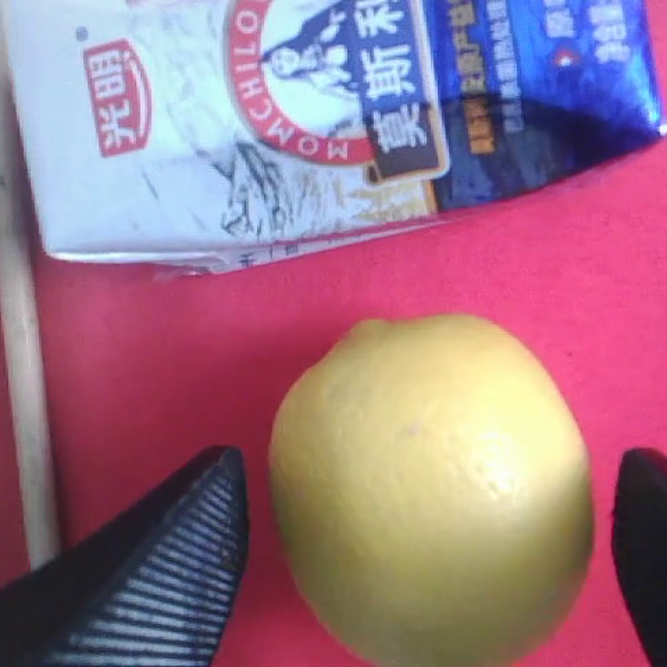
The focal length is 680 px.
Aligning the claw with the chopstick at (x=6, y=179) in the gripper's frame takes 9.1 cm left and 4.5 cm up.
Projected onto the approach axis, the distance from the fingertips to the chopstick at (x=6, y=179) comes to 5.1 cm.
